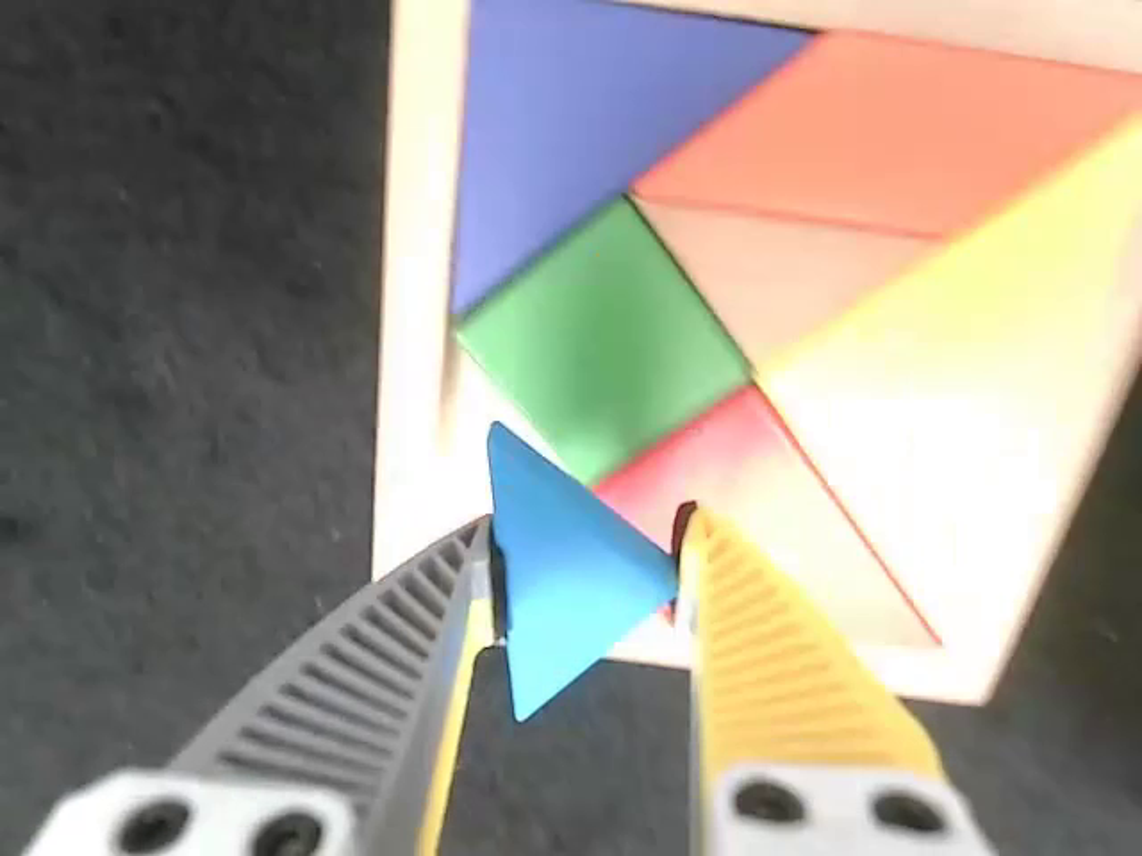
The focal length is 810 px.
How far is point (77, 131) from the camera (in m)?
0.134
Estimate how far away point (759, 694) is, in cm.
8.9
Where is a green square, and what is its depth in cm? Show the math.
Location: (598, 339)
Edge pixels: (536, 259), (666, 436)
Size in pixels = sqrt((666 - 536)^2 + (436 - 259)^2) = 220 px
True size: about 4.0 cm
Distance = focal length * true size / size in pixels = 810 * 4.0 / 220 = 14.7 cm
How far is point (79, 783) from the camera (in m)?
0.198
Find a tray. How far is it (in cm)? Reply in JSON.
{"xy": [420, 268], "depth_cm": 13.9}
